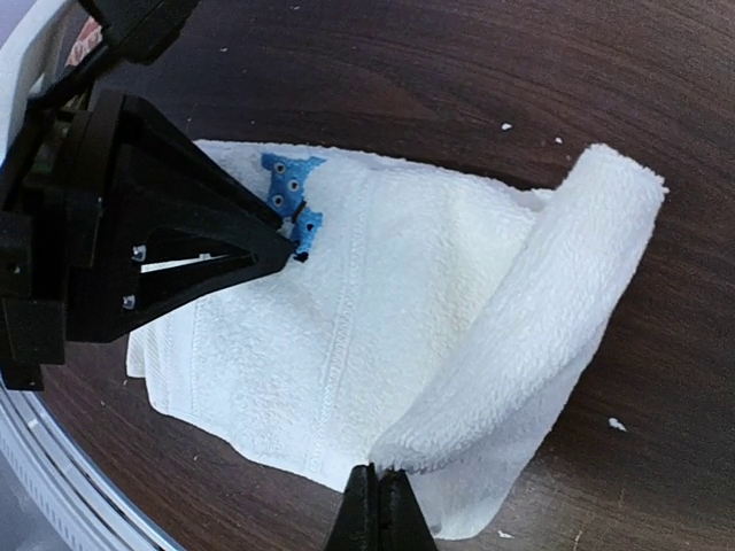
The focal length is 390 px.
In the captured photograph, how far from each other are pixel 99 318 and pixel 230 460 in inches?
4.13

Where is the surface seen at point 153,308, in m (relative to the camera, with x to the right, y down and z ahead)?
(-0.075, 0.012, 0.118)

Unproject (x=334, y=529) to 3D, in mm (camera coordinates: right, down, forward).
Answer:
(-7, 49, 63)

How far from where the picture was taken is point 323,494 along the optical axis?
154 mm

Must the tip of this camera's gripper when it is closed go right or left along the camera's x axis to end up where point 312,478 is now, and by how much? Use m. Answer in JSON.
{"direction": "left", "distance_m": 0.026}

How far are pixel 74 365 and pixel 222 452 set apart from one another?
0.14 metres

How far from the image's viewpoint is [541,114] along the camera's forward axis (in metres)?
0.14

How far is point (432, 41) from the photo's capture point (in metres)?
0.15

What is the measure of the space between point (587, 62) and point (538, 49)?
0.88 inches

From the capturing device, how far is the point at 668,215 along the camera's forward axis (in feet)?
0.40

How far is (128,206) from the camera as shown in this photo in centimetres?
8.4

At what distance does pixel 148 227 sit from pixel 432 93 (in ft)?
0.40

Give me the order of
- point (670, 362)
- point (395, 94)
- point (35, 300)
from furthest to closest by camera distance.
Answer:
1. point (395, 94)
2. point (670, 362)
3. point (35, 300)

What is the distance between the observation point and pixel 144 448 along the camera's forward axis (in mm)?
188

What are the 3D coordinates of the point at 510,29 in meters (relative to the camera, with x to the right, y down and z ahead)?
(0.061, -0.108, 0.142)

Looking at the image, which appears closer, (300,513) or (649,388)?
(649,388)

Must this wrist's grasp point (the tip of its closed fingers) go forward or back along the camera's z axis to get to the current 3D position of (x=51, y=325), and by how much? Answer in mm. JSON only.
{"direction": "back", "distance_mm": 23}

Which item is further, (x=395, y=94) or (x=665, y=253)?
(x=395, y=94)

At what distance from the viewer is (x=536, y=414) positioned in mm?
114

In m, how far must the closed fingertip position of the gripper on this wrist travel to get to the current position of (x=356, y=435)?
0.05

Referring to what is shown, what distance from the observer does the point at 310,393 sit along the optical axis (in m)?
0.14

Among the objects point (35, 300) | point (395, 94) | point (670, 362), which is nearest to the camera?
point (35, 300)

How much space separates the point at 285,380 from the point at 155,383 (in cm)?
8.0

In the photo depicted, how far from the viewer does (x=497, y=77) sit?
14.3 cm

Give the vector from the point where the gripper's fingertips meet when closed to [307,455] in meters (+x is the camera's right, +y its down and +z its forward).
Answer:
(-0.028, 0.019, 0.052)

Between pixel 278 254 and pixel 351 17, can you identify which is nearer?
pixel 278 254

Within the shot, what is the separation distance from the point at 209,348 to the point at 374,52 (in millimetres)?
153
